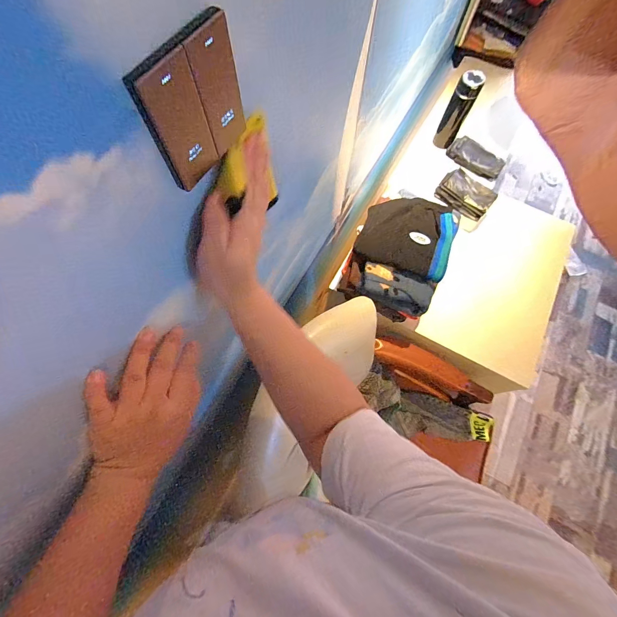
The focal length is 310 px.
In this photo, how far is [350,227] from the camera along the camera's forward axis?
1.049m

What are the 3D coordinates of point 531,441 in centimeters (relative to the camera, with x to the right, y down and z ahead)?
(105.2, 63.1, 148.1)

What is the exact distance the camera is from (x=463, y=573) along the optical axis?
0.652 feet

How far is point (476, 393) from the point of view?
863 mm

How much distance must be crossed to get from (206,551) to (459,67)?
155.9 cm

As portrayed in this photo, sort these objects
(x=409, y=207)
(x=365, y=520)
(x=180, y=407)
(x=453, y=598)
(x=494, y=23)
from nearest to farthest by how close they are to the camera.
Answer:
1. (x=453, y=598)
2. (x=365, y=520)
3. (x=180, y=407)
4. (x=409, y=207)
5. (x=494, y=23)

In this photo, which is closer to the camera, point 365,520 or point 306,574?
point 306,574

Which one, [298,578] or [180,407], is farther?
[180,407]

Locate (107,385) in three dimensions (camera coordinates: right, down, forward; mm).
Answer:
(-180, 69, 281)

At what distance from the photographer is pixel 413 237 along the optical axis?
0.760m

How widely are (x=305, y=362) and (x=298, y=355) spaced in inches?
0.51

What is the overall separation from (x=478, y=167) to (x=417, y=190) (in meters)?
0.181

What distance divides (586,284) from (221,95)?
6.949 feet

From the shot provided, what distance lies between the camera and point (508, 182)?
6.343 ft

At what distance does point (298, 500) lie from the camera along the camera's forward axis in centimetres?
32.7

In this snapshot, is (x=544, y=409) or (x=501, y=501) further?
(x=544, y=409)

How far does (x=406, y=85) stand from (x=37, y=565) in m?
1.071

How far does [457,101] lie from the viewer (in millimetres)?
872

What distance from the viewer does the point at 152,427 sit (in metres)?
0.318

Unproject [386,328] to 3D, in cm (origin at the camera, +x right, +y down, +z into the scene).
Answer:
(23.4, 6.1, 93.8)

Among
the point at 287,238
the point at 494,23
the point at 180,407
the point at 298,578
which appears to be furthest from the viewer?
the point at 494,23

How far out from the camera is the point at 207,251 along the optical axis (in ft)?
1.008

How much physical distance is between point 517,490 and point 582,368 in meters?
0.709
